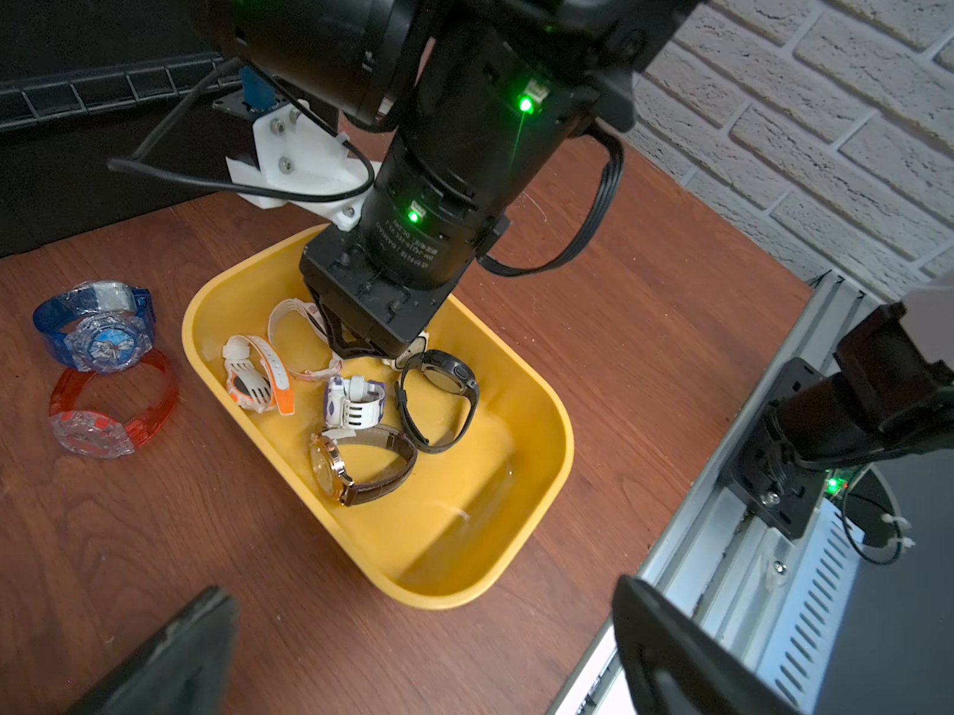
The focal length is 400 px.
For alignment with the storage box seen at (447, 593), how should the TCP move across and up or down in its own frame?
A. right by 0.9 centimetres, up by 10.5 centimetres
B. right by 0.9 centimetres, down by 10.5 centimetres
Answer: B
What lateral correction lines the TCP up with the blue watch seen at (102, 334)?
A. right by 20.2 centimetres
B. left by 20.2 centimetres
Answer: B
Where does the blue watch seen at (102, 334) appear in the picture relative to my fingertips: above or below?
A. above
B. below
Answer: A
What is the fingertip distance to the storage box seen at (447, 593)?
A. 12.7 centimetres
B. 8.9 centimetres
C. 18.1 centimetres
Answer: A
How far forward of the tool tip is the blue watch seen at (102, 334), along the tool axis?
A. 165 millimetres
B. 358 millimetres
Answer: A
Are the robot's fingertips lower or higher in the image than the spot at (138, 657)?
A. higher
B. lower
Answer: A
